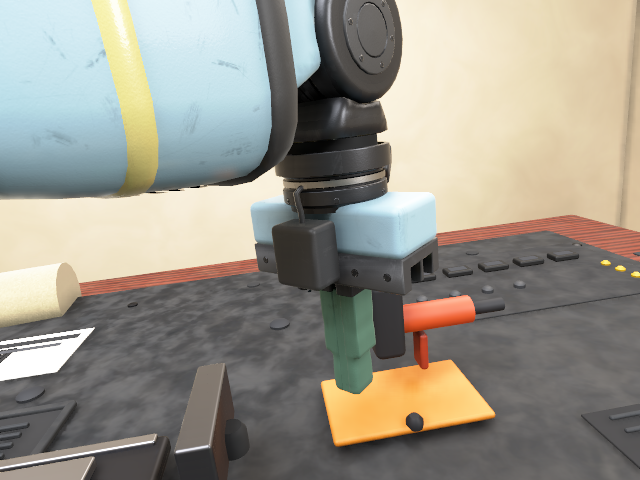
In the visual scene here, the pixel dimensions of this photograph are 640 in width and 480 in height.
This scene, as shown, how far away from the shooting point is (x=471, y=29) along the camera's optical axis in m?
2.006

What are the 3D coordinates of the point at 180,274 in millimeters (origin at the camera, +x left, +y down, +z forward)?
(380, 94, 1155)

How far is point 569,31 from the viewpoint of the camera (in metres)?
2.066

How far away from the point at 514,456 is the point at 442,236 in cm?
88.4

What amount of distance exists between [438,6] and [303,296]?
1744mm

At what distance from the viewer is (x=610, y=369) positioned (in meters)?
0.508

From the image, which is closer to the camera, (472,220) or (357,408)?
(357,408)

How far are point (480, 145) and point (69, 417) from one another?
2094 millimetres

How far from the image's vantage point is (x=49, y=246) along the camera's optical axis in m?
2.006

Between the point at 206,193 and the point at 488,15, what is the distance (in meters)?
1.581

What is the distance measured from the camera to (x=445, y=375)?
0.506 m

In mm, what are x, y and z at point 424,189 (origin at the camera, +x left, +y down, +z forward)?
(-535, -259, 2169)

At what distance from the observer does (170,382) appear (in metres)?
0.584

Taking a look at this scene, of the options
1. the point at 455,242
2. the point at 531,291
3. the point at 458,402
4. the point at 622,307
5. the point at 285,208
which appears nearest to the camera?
the point at 285,208

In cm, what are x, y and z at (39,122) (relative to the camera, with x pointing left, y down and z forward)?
(7.3, -3.1, 11.0)

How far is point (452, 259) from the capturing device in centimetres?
94.6

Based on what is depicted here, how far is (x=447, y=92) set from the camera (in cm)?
206.4

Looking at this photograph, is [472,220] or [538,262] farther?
[472,220]

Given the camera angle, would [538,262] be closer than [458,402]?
No

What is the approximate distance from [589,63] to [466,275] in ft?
6.290

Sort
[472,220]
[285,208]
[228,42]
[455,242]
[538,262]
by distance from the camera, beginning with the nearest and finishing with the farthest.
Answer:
[228,42], [285,208], [538,262], [455,242], [472,220]

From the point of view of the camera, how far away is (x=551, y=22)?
2.045 metres

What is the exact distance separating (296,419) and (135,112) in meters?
0.433
